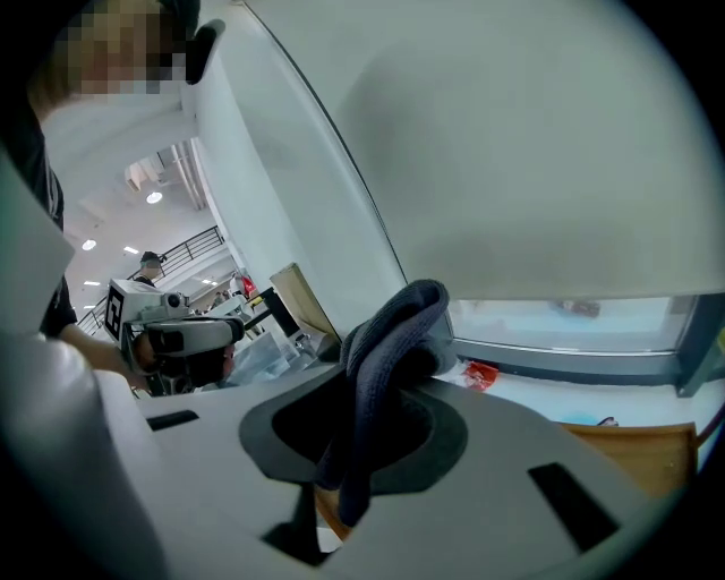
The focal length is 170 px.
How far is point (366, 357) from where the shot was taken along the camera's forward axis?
0.292 ft

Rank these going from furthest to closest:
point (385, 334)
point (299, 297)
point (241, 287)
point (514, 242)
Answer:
1. point (241, 287)
2. point (299, 297)
3. point (514, 242)
4. point (385, 334)

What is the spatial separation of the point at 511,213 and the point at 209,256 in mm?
7540

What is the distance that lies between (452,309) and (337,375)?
68.0 cm

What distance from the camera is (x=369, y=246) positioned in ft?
1.480

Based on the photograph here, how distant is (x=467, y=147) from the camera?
0.704 feet

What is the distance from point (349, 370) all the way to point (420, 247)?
1.189 ft

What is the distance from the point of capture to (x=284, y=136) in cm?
32.6

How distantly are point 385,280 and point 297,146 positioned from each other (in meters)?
0.426

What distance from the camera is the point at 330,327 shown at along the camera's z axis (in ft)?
1.541

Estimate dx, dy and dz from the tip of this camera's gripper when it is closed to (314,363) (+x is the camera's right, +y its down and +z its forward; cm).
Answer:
(-9.3, 11.8, 23.0)

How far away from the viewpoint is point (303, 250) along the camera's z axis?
1.161ft

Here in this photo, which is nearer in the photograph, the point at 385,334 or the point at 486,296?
the point at 385,334

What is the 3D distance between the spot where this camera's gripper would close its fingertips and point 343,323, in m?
0.299

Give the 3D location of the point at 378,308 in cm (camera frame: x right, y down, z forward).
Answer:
(4.8, 6.9, 45.3)

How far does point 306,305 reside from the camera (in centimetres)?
50.2

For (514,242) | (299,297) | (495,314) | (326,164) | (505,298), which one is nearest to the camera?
(514,242)

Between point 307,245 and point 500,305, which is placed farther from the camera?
point 500,305

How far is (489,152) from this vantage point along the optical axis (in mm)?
194

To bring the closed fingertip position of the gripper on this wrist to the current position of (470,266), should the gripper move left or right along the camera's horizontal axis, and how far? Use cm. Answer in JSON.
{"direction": "right", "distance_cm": 23.7}

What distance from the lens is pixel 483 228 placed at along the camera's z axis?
10.52 inches

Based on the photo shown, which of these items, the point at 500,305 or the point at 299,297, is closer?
the point at 299,297

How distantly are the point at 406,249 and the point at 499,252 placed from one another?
0.714ft

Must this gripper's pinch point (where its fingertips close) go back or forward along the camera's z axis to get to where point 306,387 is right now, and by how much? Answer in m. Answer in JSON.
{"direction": "back", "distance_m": 0.036}

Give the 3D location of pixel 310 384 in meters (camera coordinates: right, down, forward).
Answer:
(-0.025, 0.050, 0.074)

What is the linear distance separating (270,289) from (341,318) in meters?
0.276

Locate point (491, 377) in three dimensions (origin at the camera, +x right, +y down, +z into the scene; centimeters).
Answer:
(44.2, 32.3, 45.2)
